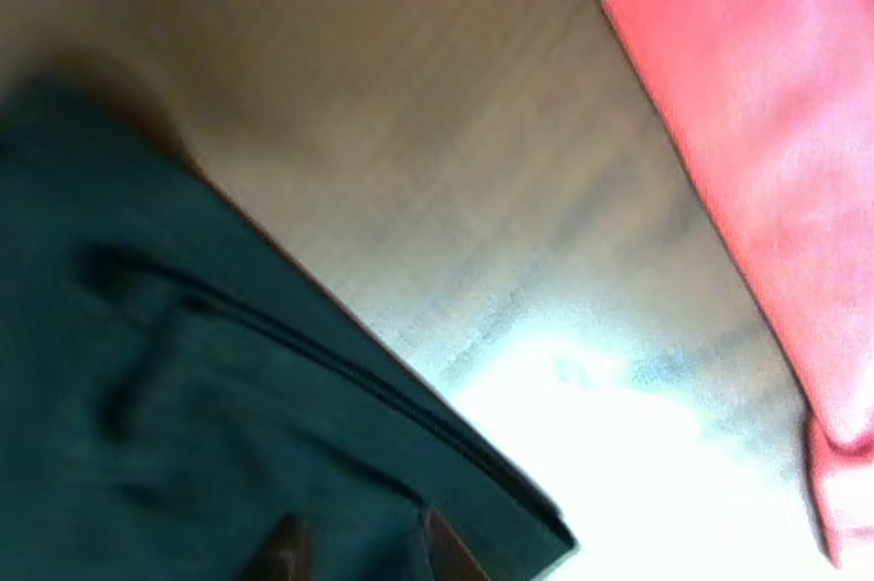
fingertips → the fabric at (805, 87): 15 cm
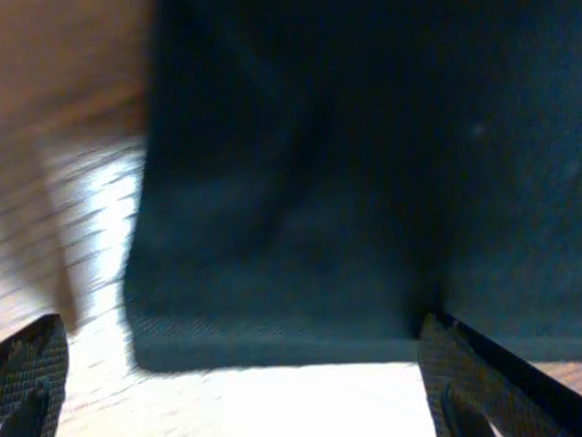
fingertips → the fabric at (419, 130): 6 cm
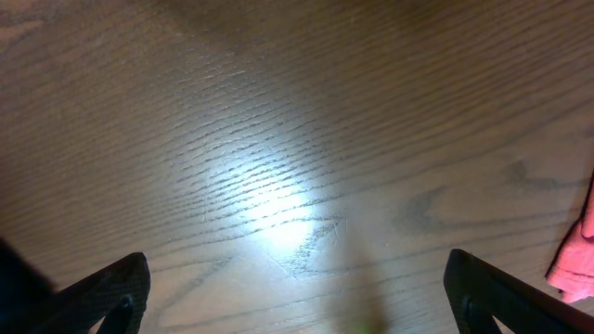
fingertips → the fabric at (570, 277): 27 cm
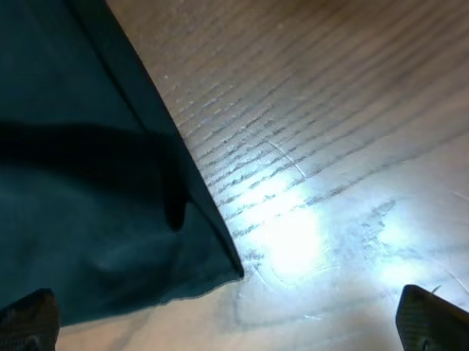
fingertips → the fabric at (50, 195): 14 cm
